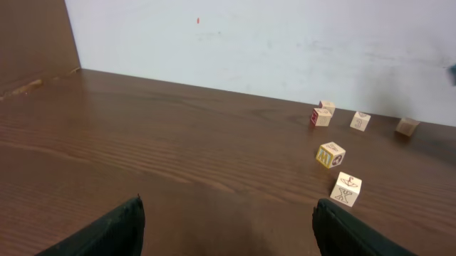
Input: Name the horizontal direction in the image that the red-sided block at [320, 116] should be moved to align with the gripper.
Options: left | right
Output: left
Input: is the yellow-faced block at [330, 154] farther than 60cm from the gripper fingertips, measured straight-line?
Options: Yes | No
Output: No
